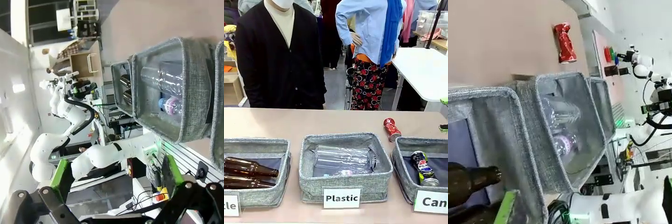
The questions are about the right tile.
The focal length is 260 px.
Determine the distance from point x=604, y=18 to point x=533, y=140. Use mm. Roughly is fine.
2175
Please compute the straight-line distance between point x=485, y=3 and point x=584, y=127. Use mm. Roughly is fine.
405
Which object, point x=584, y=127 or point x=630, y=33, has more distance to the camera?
point x=630, y=33
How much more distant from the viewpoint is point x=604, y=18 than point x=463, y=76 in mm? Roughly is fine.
1955
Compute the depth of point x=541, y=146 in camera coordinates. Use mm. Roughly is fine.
431
